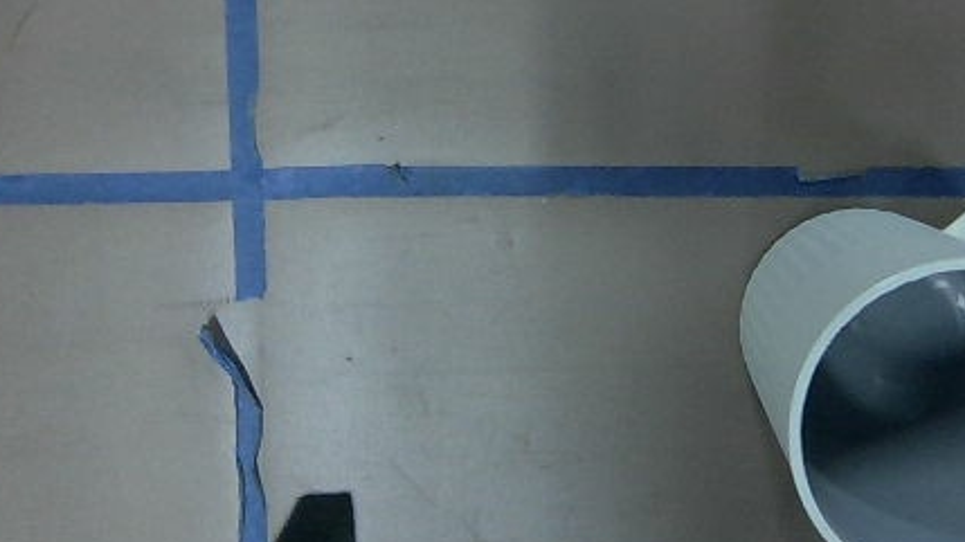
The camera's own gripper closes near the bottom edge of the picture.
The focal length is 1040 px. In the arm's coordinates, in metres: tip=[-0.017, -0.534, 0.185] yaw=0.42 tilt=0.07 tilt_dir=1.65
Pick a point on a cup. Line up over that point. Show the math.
Cup: at (934, 372)
Going straight down, the gripper lands at: (614, 296)
Offset right in the picture ≈ 0.103 m
Offset up in the picture ≈ -0.026 m
Picture right, in the arm's axes = (cos(yaw), sin(yaw)) = (cos(0.42), sin(0.42)) = (0.913, 0.408)
Picture up, in the arm's axes = (-sin(yaw), cos(yaw)) = (-0.408, 0.913)
Move = offset right × picture right + offset up × picture up = 0.103 × (0.913, 0.408) + (-0.026) × (-0.408, 0.913) = (0.105, 0.018) m
New position = tip + move = (-0.017, -0.534) + (0.105, 0.018) = (0.088, -0.516) m
Distance to move = √(0.105² + 0.018²) = 0.107 m
Lined up already (within 0.02 m)? 0.107 ≥ 0.02, so no
